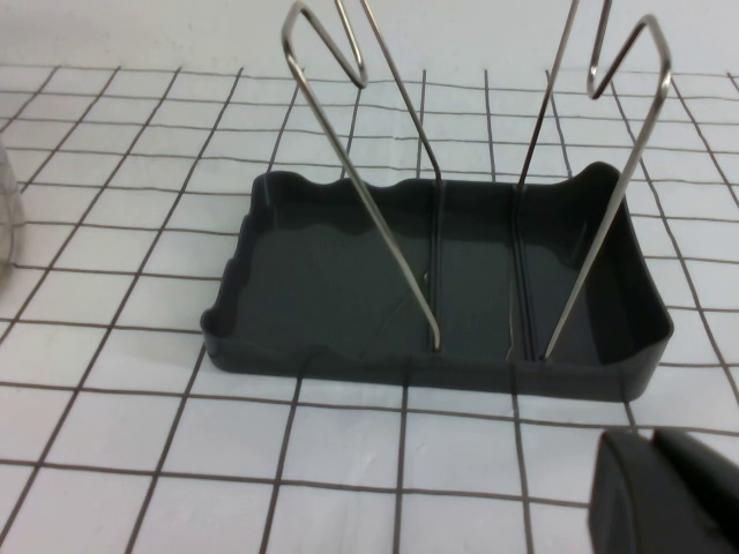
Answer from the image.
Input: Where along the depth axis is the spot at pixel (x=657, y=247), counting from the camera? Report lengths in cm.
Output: 41.5
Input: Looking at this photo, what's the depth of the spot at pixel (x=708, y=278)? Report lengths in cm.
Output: 39.5
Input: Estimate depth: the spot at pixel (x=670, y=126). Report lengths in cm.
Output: 52.3
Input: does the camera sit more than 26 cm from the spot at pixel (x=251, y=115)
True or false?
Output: true
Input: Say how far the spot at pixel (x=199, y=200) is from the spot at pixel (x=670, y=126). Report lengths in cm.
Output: 34.6
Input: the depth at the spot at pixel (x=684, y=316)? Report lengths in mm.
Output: 371
